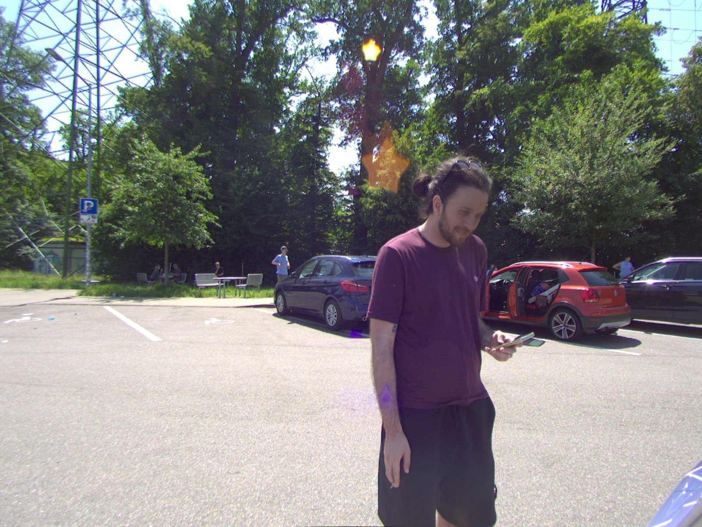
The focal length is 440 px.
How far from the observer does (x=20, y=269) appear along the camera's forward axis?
40.7 metres

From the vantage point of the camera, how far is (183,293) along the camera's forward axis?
16.7 meters

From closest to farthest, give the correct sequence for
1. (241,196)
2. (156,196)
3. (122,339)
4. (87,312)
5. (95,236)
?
(122,339) → (87,312) → (156,196) → (241,196) → (95,236)

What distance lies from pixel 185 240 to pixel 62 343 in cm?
1072

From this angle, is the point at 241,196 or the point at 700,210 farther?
the point at 241,196

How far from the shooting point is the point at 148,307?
43.3 ft

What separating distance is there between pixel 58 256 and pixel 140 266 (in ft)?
40.6

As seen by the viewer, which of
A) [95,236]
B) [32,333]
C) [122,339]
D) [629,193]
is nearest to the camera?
[122,339]

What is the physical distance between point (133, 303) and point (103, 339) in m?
6.53

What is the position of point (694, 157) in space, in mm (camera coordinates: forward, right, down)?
(21041, 16677, -4926)

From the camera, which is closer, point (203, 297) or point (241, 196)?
point (203, 297)

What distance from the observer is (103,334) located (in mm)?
8377

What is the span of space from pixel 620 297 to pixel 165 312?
35.4 feet

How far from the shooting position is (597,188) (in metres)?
16.7

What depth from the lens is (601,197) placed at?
15984 mm

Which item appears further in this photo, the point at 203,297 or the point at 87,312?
the point at 203,297

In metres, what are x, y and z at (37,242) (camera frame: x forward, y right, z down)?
(38.59, -27.71, -1.80)

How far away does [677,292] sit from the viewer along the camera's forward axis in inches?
362

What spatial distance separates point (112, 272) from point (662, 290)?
3161 centimetres

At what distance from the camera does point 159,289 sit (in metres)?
18.2

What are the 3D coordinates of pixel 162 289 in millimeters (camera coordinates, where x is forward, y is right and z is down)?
(18167, -7836, 1028)

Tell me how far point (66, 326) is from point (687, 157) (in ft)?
83.4

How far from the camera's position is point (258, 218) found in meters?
26.1
